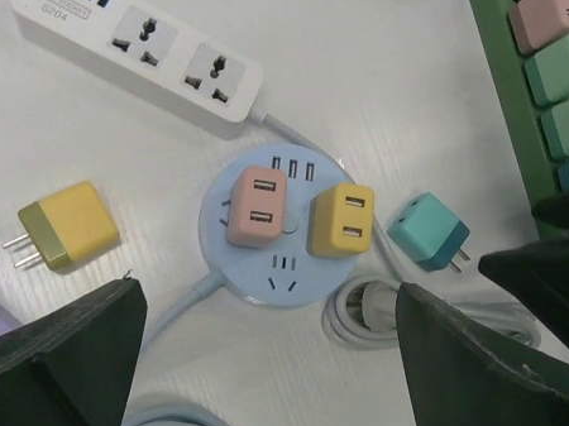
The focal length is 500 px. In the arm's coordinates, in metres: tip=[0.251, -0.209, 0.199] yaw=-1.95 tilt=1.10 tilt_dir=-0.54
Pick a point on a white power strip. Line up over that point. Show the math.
White power strip: pixel (71, 12)
Where the gripper would land: (195, 307)
Gap right in the image ~ -0.087 m
Gap up in the image ~ 0.175 m
Image right, in the arm's axes = (cos(yaw), sin(yaw)) = (cos(-1.95), sin(-1.95)) = (-0.370, -0.929)
Image up, in the arm's axes = (-sin(yaw), cos(yaw)) = (0.929, -0.370)
Move = gap right * image right + gap up * image up = -0.087 * (-0.370, -0.929) + 0.175 * (0.929, -0.370) = (0.195, 0.016) m
Goal = tip + move = (0.251, -0.209) + (0.195, 0.016) = (0.446, -0.193) m
Distance to move = sqrt(0.195**2 + 0.016**2) = 0.196 m
Lined up already (within 0.02 m)? 0.196 >= 0.02, so no
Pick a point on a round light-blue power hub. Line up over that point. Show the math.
Round light-blue power hub: pixel (276, 274)
Where the gripper would land: (195, 307)
Gap right in the image ~ 0.047 m
Gap up in the image ~ 0.021 m
Image right, in the arm's axes = (cos(yaw), sin(yaw)) = (cos(-1.95), sin(-1.95)) = (-0.370, -0.929)
Image up, in the arm's axes = (-sin(yaw), cos(yaw)) = (0.929, -0.370)
Move = gap right * image right + gap up * image up = 0.047 * (-0.370, -0.929) + 0.021 * (0.929, -0.370) = (0.002, -0.051) m
Goal = tip + move = (0.251, -0.209) + (0.002, -0.051) = (0.253, -0.260) m
Distance to move = sqrt(0.002**2 + (-0.051)**2) = 0.051 m
Lined up already (within 0.02 m)? 0.051 >= 0.02, so no
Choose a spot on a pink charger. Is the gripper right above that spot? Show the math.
Pink charger: pixel (549, 14)
Where the gripper would land: (195, 307)
Gap right in the image ~ 0.243 m
Gap up in the image ~ 0.217 m
Image right, in the arm's axes = (cos(yaw), sin(yaw)) = (cos(-1.95), sin(-1.95)) = (-0.370, -0.929)
Image up, in the arm's axes = (-sin(yaw), cos(yaw)) = (0.929, -0.370)
Move = gap right * image right + gap up * image up = 0.243 * (-0.370, -0.929) + 0.217 * (0.929, -0.370) = (0.112, -0.306) m
Goal = tip + move = (0.251, -0.209) + (0.112, -0.306) = (0.363, -0.515) m
Distance to move = sqrt(0.112**2 + (-0.306)**2) = 0.326 m
Lined up (within 0.02 m)? 0.326 >= 0.02, so no
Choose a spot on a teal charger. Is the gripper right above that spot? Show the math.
Teal charger: pixel (428, 230)
Where the gripper would land: (195, 307)
Gap right in the image ~ 0.161 m
Gap up in the image ~ 0.056 m
Image right, in the arm's axes = (cos(yaw), sin(yaw)) = (cos(-1.95), sin(-1.95)) = (-0.370, -0.929)
Image up, in the arm's axes = (-sin(yaw), cos(yaw)) = (0.929, -0.370)
Move = gap right * image right + gap up * image up = 0.161 * (-0.370, -0.929) + 0.056 * (0.929, -0.370) = (-0.008, -0.170) m
Goal = tip + move = (0.251, -0.209) + (-0.008, -0.170) = (0.243, -0.379) m
Distance to move = sqrt((-0.008)**2 + (-0.170)**2) = 0.170 m
Lined up (within 0.02 m)? 0.170 >= 0.02, so no
